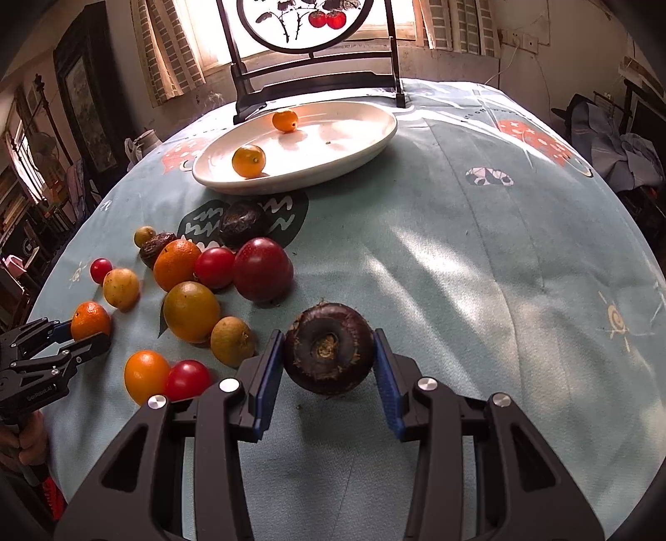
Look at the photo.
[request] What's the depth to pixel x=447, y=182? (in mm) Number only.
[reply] 208
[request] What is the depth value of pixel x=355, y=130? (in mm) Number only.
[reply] 309
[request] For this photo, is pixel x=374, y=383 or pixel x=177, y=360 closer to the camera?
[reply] pixel x=374, y=383
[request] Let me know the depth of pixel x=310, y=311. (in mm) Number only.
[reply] 109
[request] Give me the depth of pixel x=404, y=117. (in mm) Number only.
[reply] 339
